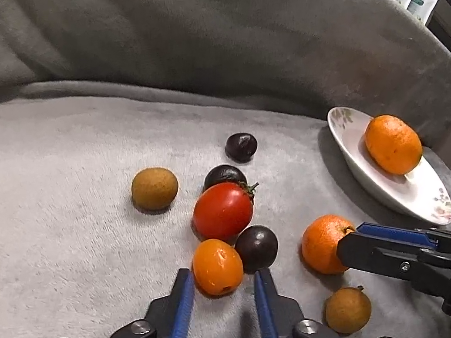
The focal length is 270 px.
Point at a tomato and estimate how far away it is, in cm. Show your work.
Position in the image: (223, 210)
Edges: (194, 207), (252, 213)
Apparent span = √((252 - 194)² + (213 - 207)²) = 58 px
Real span ≈ 3.2 cm
Depth = focal length × real span / apparent span = 270 × 3.2 / 58 = 14.9 cm
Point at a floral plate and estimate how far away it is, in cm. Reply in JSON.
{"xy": [419, 194], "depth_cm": 25.6}
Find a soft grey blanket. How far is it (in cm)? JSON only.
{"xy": [15, 241], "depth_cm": 11.2}
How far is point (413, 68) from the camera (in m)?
0.270
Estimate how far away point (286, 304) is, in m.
0.094
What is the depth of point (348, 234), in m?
0.131
